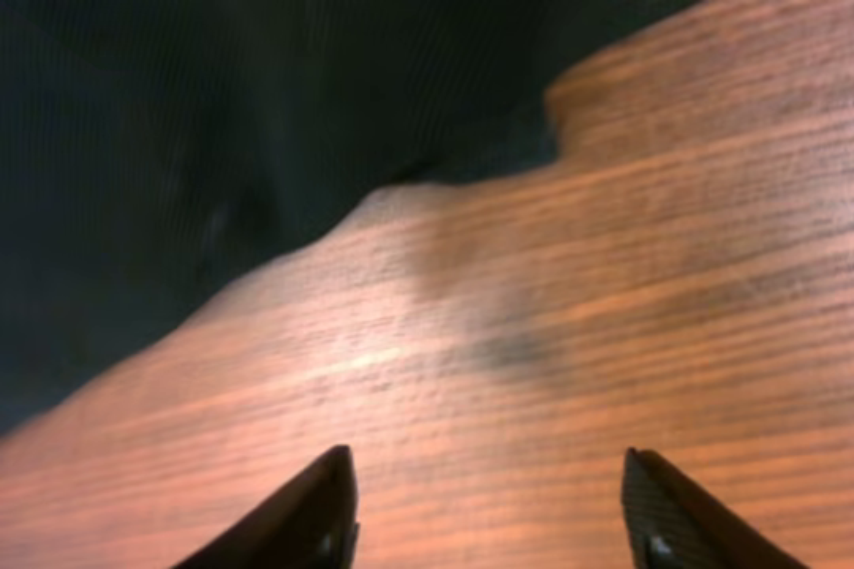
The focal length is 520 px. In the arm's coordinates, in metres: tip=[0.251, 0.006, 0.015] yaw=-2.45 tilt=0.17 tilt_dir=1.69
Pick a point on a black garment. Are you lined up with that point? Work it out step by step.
Black garment: pixel (212, 117)
Where the gripper would land: (511, 372)
Offset right in the image ≈ -0.055 m
Offset up in the image ≈ 0.056 m
Image right, in the arm's axes = (cos(yaw), sin(yaw)) = (cos(-2.45), sin(-2.45)) = (-0.770, -0.638)
Image up, in the arm's axes = (-sin(yaw), cos(yaw)) = (0.638, -0.770)
Move = offset right * image right + offset up * image up = -0.055 * (-0.770, -0.638) + 0.056 * (0.638, -0.770) = (0.078, -0.008) m
New position = tip + move = (0.251, 0.006) + (0.078, -0.008) = (0.329, -0.002) m
Length of the move = sqrt(0.078^2 + (-0.008)^2) = 0.078 m
Lined up (within 0.02 m)? 0.078 >= 0.02, so no
